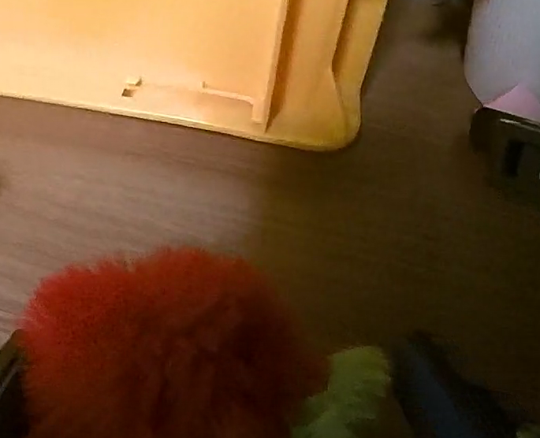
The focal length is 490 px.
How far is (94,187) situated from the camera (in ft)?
0.60

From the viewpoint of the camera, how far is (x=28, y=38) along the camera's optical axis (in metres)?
0.19

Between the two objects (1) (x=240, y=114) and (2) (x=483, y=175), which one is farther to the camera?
(2) (x=483, y=175)

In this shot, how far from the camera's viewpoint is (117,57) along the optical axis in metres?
0.19

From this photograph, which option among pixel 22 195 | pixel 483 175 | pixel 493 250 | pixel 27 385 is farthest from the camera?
pixel 483 175

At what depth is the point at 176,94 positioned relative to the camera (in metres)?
0.20

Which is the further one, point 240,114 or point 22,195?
point 240,114

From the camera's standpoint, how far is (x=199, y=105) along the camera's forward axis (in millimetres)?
198

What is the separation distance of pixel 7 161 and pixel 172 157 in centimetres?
7.2

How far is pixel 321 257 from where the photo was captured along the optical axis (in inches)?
7.10

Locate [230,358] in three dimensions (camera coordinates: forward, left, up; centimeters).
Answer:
(9.2, 0.7, -2.7)

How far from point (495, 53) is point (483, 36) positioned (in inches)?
0.57

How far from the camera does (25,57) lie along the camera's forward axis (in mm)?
195

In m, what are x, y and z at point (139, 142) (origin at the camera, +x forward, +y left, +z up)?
(0.201, 0.055, 0.033)

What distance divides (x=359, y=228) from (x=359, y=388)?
0.10 m

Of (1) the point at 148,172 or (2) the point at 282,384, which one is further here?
(1) the point at 148,172

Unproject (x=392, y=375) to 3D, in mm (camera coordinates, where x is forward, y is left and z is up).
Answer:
(106, -29, -36)

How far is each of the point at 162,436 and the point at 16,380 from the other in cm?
3.3

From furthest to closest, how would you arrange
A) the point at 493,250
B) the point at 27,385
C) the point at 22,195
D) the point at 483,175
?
the point at 483,175, the point at 493,250, the point at 22,195, the point at 27,385

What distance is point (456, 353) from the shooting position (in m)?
0.16

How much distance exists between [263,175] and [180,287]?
0.11 meters

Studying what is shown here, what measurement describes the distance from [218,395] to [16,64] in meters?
0.19

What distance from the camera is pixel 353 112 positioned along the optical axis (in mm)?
206
